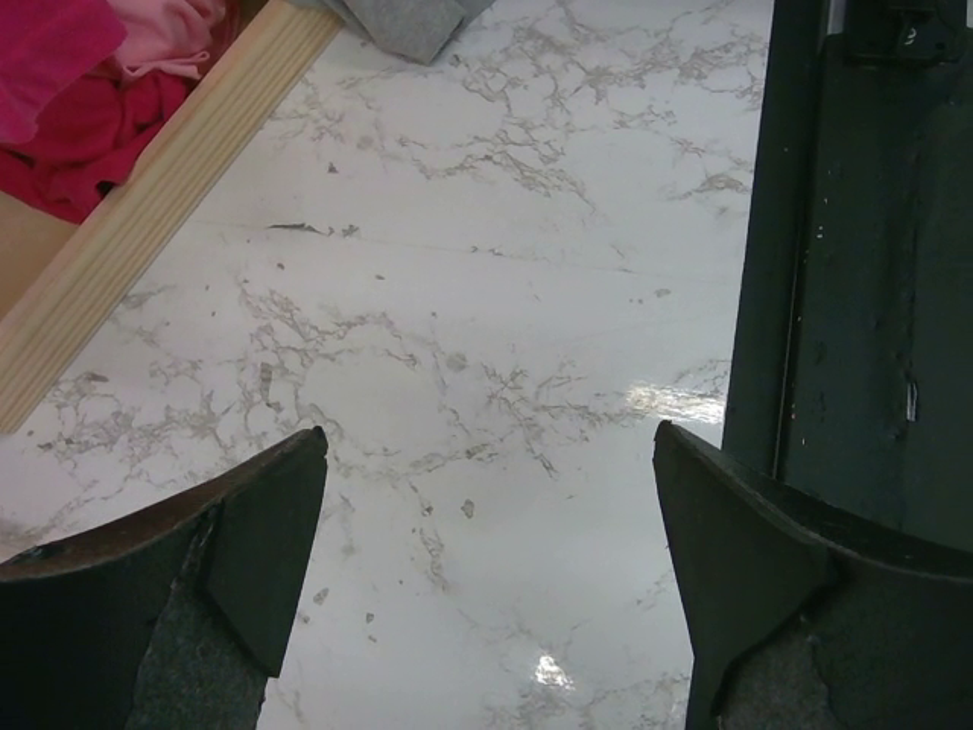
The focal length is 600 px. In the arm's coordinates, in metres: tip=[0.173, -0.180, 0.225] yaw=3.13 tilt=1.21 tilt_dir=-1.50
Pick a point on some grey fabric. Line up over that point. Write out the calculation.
Grey fabric: pixel (414, 29)
Spot straight below the gripper: (570, 512)
Gap right in the picture ≈ -0.098 m
Gap up in the picture ≈ 0.355 m
Picture right, in the arm's axes = (cos(yaw), sin(yaw)) = (cos(3.13), sin(3.13)) = (-1.000, 0.012)
Picture up, in the arm's axes = (-sin(yaw), cos(yaw)) = (-0.012, -1.000)
Move = gap right · picture right + gap up · picture up = -0.098 · (-1.000, 0.012) + 0.355 · (-0.012, -1.000) = (0.094, -0.356) m
New position = tip + move = (0.173, -0.180) + (0.094, -0.356) = (0.267, -0.536) m
Length of the move = √(0.094² + (-0.356)²) = 0.368 m
Lined up already (within 0.02 m)? 0.368 ≥ 0.02, so no
